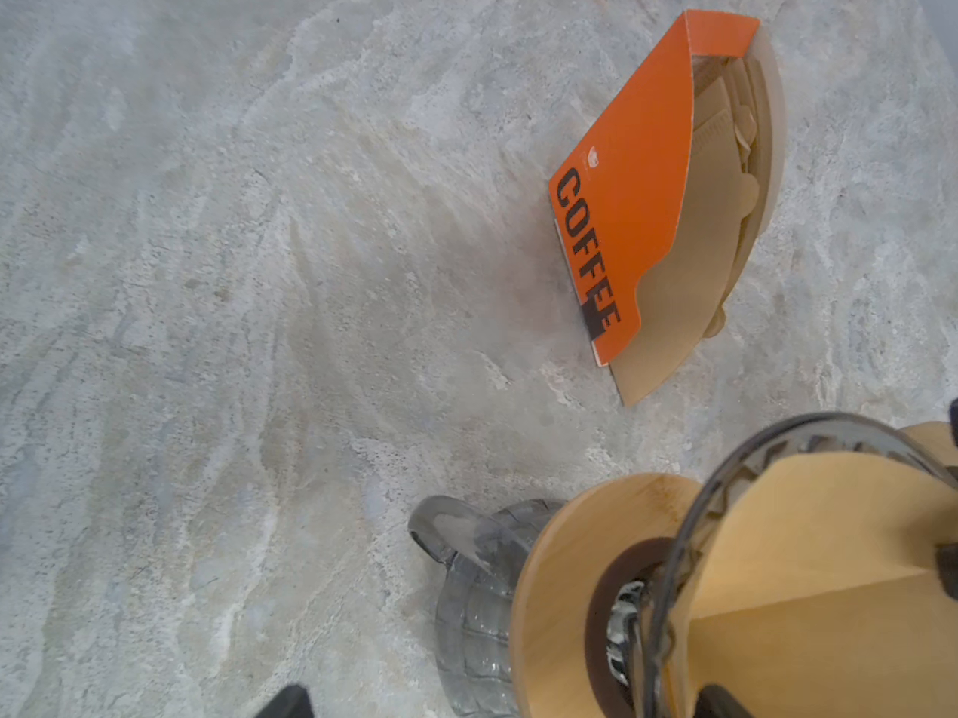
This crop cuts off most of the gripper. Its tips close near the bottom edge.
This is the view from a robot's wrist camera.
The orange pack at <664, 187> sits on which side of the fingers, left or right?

right

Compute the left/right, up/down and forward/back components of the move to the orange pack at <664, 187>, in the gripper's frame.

7.4 cm to the right, 7.3 cm up, 18.8 cm forward

